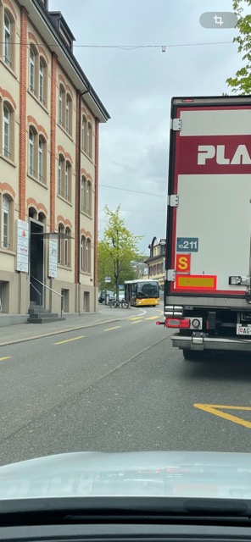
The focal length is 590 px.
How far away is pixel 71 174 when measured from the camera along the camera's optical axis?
30.5m

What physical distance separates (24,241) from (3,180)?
2.71 meters

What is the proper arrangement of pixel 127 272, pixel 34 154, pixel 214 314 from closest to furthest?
pixel 214 314, pixel 34 154, pixel 127 272

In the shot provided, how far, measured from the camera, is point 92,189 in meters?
35.2

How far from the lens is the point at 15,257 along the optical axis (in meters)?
22.0

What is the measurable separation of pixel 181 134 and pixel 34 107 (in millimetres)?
17247

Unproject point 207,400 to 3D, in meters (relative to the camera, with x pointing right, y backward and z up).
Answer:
(0.98, -7.07, -1.55)

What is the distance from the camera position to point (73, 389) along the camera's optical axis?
7773 mm

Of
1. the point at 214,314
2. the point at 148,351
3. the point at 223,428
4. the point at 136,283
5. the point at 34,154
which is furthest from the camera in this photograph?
the point at 136,283

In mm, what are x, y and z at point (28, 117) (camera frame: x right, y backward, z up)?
(-3900, -23656, 6183)

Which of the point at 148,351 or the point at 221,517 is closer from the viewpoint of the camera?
the point at 221,517

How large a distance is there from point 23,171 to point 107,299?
38359 millimetres

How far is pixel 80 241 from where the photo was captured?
104 feet

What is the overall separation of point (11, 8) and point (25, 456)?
20652 millimetres

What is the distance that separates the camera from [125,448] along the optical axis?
4836 millimetres

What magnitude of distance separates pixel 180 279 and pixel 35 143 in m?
18.0

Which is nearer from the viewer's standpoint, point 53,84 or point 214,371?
point 214,371

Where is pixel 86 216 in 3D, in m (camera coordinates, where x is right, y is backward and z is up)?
(-2.21, -33.69, 3.13)

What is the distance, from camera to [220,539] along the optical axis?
5.40 feet

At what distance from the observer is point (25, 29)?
75.8ft

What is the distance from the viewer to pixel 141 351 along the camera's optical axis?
476 inches

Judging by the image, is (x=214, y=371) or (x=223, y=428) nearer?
(x=223, y=428)

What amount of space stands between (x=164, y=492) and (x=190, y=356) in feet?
27.7
